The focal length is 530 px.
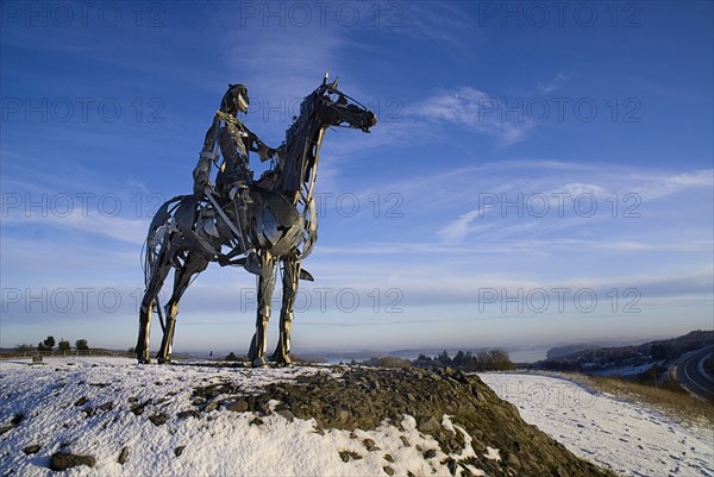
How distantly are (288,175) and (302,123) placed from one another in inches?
46.4

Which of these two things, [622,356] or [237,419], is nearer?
[237,419]

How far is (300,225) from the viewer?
37.3 feet

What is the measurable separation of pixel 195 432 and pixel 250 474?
114 cm

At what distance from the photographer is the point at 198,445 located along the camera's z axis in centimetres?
731

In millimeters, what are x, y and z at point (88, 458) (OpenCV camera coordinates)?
(-3586, 2942, 7074)

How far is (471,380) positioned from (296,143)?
6254mm

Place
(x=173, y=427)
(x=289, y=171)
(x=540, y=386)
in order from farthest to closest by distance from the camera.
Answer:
(x=540, y=386)
(x=289, y=171)
(x=173, y=427)

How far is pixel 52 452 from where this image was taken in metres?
7.37

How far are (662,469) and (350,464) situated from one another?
1006 cm

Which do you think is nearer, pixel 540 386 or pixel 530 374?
pixel 540 386

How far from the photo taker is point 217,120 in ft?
40.7

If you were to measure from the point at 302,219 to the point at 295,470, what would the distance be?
5611 mm

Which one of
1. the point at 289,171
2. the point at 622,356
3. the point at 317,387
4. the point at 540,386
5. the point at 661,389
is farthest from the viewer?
the point at 622,356

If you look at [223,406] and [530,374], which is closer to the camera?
[223,406]

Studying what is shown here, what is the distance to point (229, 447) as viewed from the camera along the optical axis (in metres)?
7.31

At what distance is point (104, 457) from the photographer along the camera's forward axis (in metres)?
7.15

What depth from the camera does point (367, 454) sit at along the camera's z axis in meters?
7.61

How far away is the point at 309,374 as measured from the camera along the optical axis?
10.3 meters

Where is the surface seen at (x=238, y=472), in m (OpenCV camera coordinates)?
(-1.55, 3.07, 6.93)

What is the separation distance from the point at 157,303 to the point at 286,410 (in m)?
6.47

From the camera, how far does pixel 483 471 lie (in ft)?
26.8

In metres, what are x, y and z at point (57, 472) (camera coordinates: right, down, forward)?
(-3.94, 3.09, 6.97)
